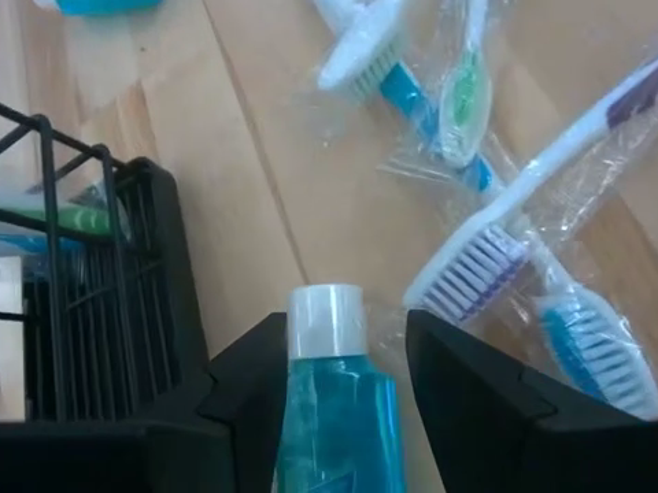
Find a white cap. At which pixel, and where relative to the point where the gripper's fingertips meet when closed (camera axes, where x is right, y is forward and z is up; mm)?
[328, 323], offset (-6, -2, 1)

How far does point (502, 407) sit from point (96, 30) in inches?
9.86

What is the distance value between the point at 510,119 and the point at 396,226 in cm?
4.3

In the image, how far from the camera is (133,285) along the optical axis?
14.6 cm

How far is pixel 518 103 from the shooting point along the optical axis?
0.411 ft

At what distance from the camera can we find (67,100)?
21.8 cm

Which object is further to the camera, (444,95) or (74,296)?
(74,296)

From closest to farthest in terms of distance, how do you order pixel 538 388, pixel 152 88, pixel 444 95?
1. pixel 538 388
2. pixel 444 95
3. pixel 152 88

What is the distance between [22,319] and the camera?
0.553ft

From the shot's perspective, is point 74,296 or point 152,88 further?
point 152,88

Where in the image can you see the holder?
(76, 315)

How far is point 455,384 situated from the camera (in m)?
0.08

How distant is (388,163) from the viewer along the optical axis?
0.451 feet

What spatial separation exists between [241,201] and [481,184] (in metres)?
0.08

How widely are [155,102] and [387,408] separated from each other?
0.16m

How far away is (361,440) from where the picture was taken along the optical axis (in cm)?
10.3

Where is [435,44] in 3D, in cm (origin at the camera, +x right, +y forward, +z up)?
(3.3, 13.9, 6.3)

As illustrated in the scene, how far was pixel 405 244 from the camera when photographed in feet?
0.42

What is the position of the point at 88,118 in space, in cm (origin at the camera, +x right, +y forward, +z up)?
(-11.5, 20.6, 6.1)
